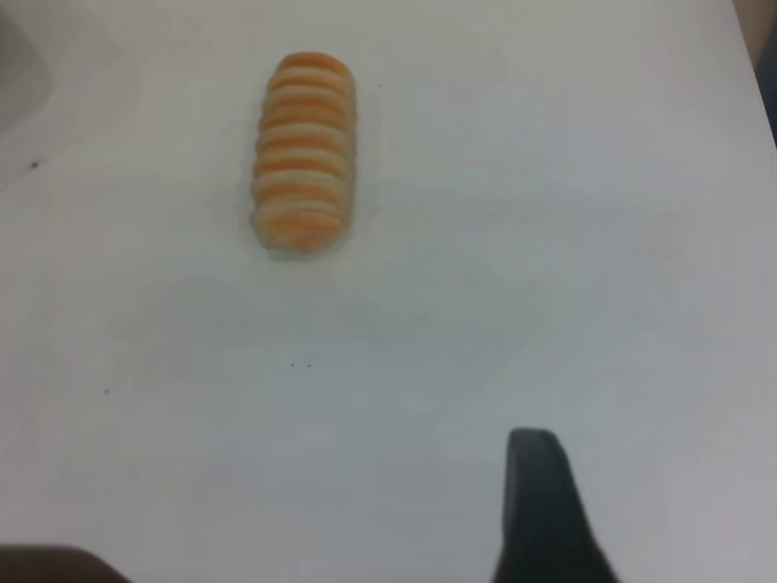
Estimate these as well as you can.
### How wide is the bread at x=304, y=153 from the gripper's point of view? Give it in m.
Looks like 0.065 meters.

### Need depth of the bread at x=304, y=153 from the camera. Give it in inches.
Depth: 18.1 inches.

